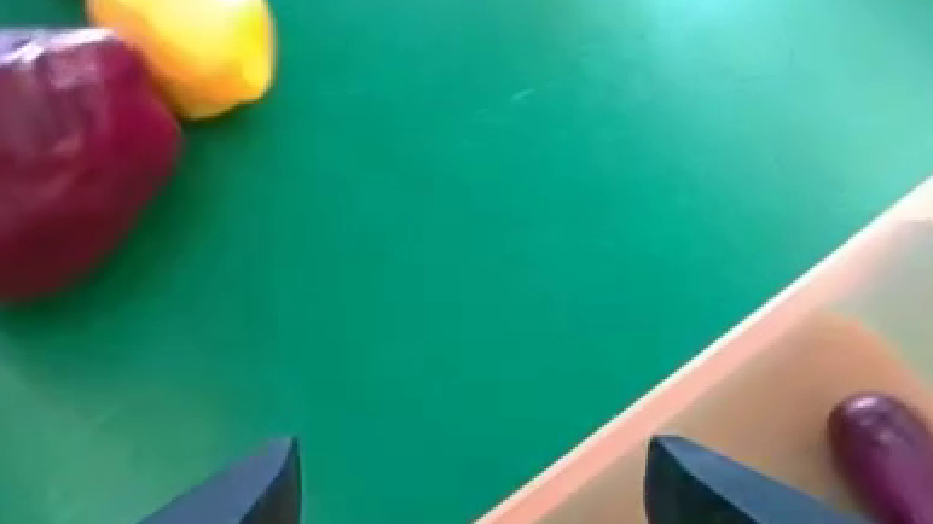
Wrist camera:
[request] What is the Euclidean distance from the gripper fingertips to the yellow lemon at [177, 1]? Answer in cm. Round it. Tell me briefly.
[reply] About 21 centimetres straight-line.
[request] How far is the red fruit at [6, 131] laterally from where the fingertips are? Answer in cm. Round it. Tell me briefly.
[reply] About 12 centimetres left, I think.
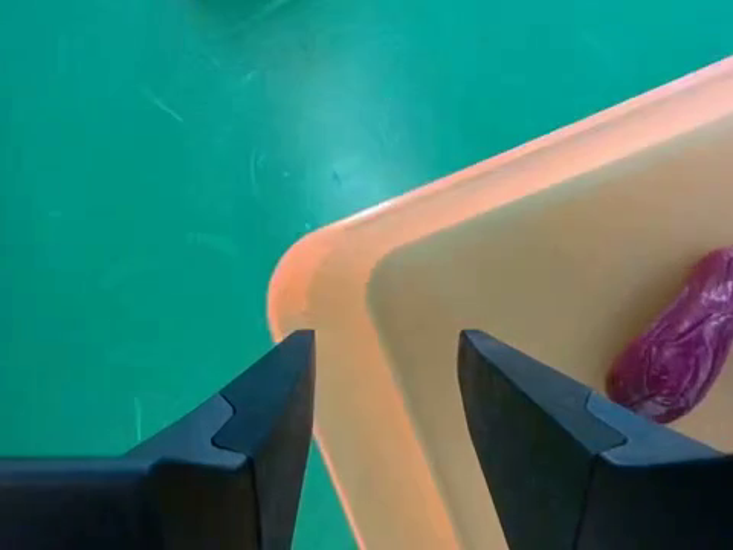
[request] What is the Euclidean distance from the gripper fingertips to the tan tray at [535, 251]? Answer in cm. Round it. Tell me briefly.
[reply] About 8 centimetres straight-line.
